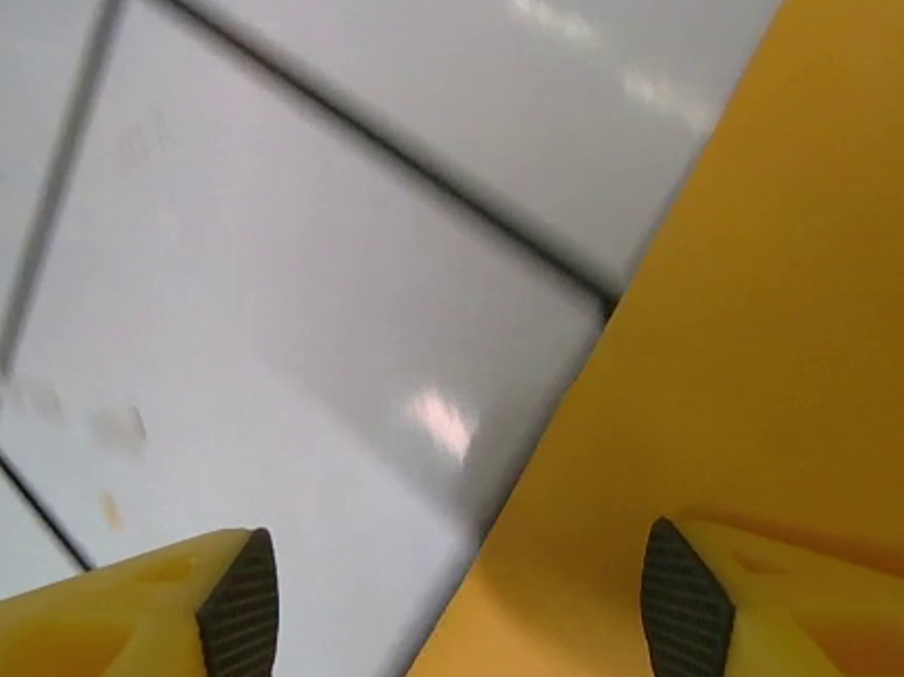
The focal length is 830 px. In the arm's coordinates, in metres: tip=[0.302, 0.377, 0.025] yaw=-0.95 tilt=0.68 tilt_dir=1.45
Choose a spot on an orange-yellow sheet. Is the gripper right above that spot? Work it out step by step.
Orange-yellow sheet: at (850, 361)
Where the gripper would land: (515, 533)
Offset right in the picture ~ 0.038 m
Offset up in the picture ~ 0.024 m
Picture right, in the arm's axes = (cos(yaw), sin(yaw)) = (cos(-0.95), sin(-0.95)) = (0.582, -0.813)
Picture up, in the arm's axes = (-sin(yaw), cos(yaw)) = (0.813, 0.582)
Move = offset right * picture right + offset up * picture up = 0.038 * (0.582, -0.813) + 0.024 * (0.813, 0.582) = (0.042, -0.017) m
Goal = tip + move = (0.302, 0.377) + (0.042, -0.017) = (0.344, 0.360) m
Distance to move = sqrt(0.042**2 + (-0.017)**2) = 0.045 m
Lined up (within 0.02 m)? 0.045 >= 0.02, so no
